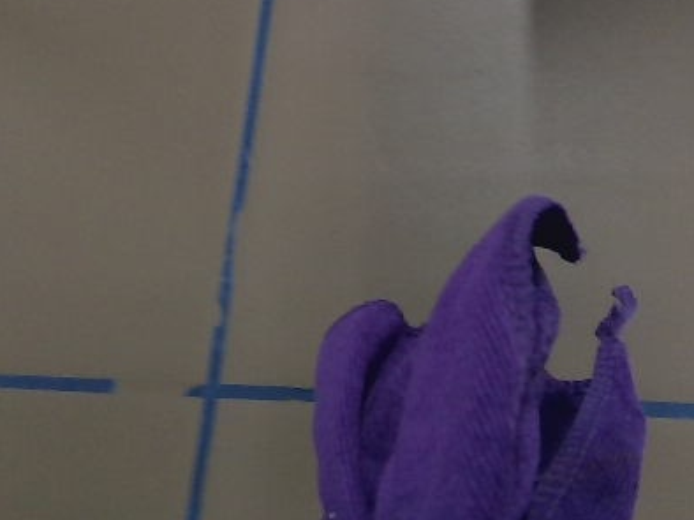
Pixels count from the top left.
> What's the camera's distance to the spot at pixel (x=73, y=180)? (in meters) Answer in JSON.
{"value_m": 0.640}
> What's the depth to the spot at pixel (x=643, y=120)? (in meters) Answer in JSON.
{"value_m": 0.565}
> How far does the camera sit from the spot at pixel (x=312, y=490)? (in meters) Answer in JSON.
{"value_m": 0.541}
> Depth to the spot at pixel (x=71, y=448), please. (in meters) Answer in JSON.
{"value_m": 0.581}
> What depth does the camera see the spot at pixel (x=372, y=64) at? (in meters) Answer in JSON.
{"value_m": 0.618}
> Please report the distance between the lens and the spot at pixel (x=233, y=423). (in meters) Answer in JSON.
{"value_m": 0.563}
> Taking depth into account, what's the distance between the spot at pixel (x=233, y=423) and the spot at pixel (x=71, y=448)? (in meters) Answer in JSON.
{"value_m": 0.118}
